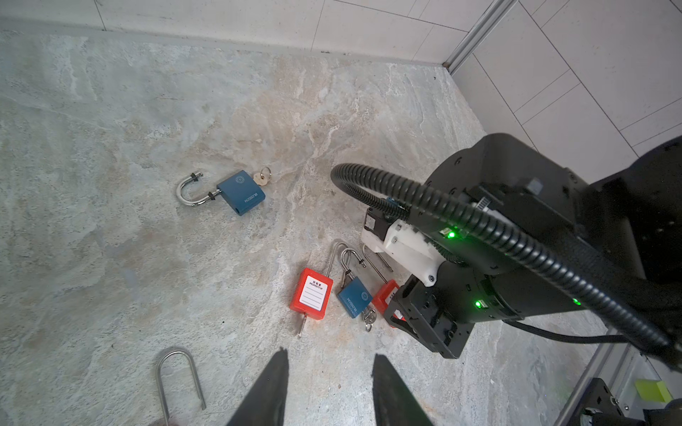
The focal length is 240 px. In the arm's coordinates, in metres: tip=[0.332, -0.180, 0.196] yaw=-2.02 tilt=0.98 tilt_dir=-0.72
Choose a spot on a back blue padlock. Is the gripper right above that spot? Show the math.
Back blue padlock: at (353, 296)
Going straight down, the gripper lands at: (258, 358)
Offset right in the picture ≈ 0.107 m
Offset up in the picture ≈ 0.064 m
Picture right, in the arm's axes = (cos(yaw), sin(yaw)) = (cos(-2.02), sin(-2.02)) = (-0.434, -0.901)
Picture up, in the arm's axes = (-sin(yaw), cos(yaw)) = (0.901, -0.434)
Move = offset right * picture right + offset up * picture up = 0.107 * (-0.434, -0.901) + 0.064 * (0.901, -0.434) = (0.011, -0.124) m
New position = tip + move = (0.332, -0.180) + (0.011, -0.124) = (0.343, -0.304) m
Distance to move = sqrt(0.011^2 + (-0.124)^2) = 0.124 m
Lined up (within 0.02 m)? 0.124 >= 0.02, so no
